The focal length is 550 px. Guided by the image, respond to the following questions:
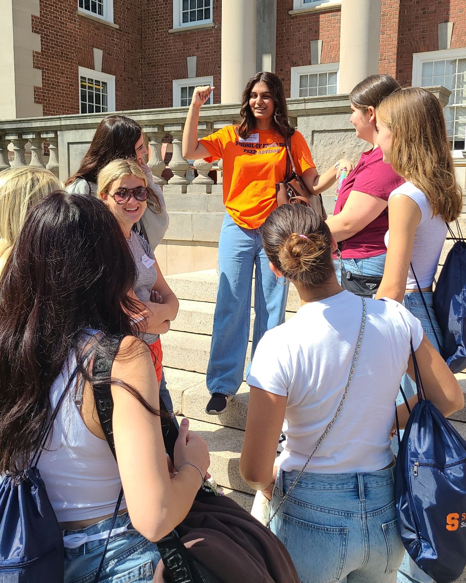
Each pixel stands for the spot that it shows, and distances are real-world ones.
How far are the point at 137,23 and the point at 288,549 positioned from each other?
1723cm

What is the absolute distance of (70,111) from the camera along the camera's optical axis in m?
14.5

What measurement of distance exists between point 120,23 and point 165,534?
16790mm

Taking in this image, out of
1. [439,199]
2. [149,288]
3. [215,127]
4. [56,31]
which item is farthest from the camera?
[56,31]

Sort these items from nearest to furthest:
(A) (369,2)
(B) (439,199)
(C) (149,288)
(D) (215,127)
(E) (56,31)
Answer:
(B) (439,199), (C) (149,288), (D) (215,127), (A) (369,2), (E) (56,31)

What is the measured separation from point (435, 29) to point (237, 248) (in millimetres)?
11716

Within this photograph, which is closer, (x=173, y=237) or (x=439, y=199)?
(x=439, y=199)

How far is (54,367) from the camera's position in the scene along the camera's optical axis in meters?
1.27

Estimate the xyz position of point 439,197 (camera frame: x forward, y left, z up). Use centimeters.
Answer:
(209, -79, 36)

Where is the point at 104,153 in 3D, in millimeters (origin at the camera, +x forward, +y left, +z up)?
(2877, 677, 725)

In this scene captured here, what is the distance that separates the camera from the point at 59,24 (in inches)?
539

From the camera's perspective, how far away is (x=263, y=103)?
11.1ft

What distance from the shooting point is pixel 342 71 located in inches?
449

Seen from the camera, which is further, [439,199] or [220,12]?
[220,12]

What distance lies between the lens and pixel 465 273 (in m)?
2.22

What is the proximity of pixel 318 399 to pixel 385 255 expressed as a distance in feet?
4.07

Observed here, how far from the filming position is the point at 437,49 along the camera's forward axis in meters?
12.5

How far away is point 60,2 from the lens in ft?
44.7

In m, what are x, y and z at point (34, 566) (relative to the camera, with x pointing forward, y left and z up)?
(1.14, 0.42, -0.58)

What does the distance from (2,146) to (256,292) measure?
7209 millimetres

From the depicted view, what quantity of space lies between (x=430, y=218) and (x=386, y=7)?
12817mm

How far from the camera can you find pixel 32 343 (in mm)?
1279

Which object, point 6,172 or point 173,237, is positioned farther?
point 173,237
